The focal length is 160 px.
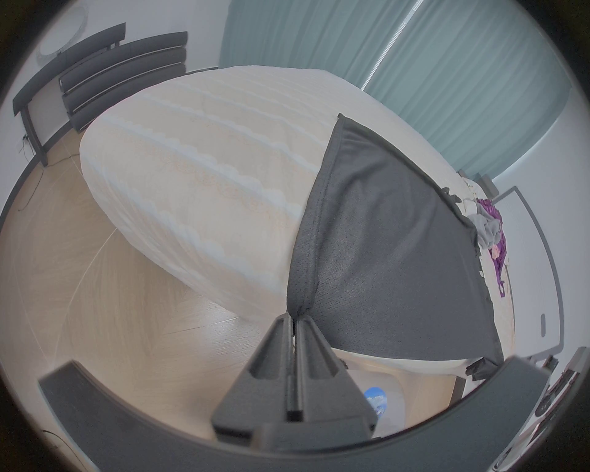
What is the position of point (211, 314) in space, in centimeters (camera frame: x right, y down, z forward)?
(-25.8, 24.8, 43.4)

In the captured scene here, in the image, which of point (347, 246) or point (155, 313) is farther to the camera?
point (155, 313)

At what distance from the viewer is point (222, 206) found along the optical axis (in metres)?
0.14

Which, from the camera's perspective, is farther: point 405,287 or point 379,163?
point 379,163

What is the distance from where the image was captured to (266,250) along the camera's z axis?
0.455 feet

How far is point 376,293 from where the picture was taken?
144 millimetres

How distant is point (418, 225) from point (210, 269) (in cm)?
30.5

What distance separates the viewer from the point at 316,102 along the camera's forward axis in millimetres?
338

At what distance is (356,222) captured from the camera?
172 mm

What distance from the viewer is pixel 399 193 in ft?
0.79

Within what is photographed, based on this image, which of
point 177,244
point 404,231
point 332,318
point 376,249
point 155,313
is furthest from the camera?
point 155,313

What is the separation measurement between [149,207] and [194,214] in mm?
60

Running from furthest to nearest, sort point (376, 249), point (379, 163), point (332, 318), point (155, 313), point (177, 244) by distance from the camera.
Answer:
point (155, 313), point (379, 163), point (376, 249), point (177, 244), point (332, 318)

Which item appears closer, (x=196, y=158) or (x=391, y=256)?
(x=196, y=158)

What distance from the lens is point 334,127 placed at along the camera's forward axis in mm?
273

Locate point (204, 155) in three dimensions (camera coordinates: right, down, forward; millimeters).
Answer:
(-99, -89, 151)

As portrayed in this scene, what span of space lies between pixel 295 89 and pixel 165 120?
1.194 feet

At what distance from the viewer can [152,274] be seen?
417 millimetres

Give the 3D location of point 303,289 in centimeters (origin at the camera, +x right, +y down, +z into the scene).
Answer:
(0.6, 3.8, 11.1)

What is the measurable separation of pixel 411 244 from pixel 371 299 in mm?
117

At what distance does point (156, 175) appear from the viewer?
12.9 cm

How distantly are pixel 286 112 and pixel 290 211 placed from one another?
8.96 inches

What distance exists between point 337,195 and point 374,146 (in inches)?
8.30
